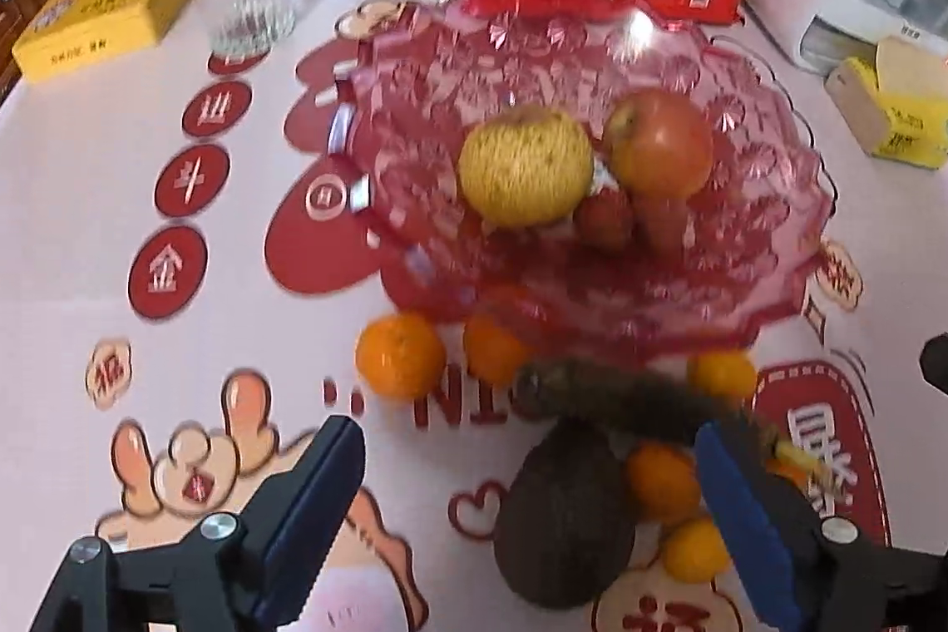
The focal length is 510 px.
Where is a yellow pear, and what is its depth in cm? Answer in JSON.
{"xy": [527, 165], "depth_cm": 23.9}
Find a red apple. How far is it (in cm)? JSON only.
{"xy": [660, 144], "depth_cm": 26.9}
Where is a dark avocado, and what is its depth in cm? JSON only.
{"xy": [565, 526], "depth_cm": 17.3}
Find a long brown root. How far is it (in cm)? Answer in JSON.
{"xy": [627, 393], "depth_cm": 21.1}
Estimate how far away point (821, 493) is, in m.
0.24
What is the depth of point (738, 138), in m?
0.30
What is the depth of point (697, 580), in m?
0.20
